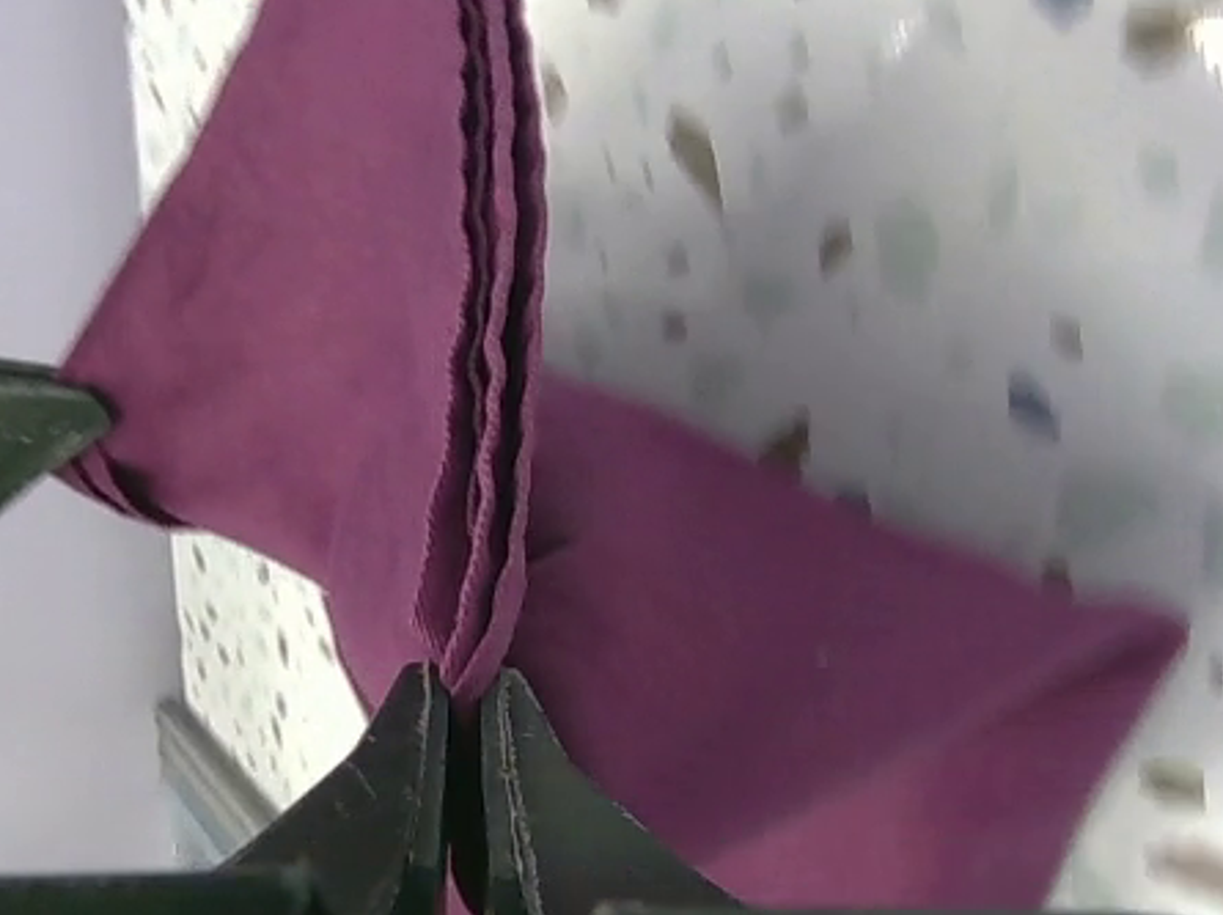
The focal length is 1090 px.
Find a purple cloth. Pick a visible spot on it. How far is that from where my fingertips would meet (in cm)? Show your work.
Where the fingertips would meet: pixel (468, 683), depth: about 14.9 cm
Purple cloth: pixel (845, 713), depth: about 24.1 cm
Ahead = object depth - fingertip depth = 24.1 - 14.9 = 9.2 cm
Right of the fingertips: about 8.3 cm
Down from the fingertips: about 1.8 cm
Total distance = sqrt(ahead^2 + right^2 + down^2) = sqrt(9.2^2 + 8.3^2 + 1.8^2) = 12.5 cm
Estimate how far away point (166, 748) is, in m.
0.905
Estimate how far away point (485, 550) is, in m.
0.142
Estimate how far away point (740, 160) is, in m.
0.305
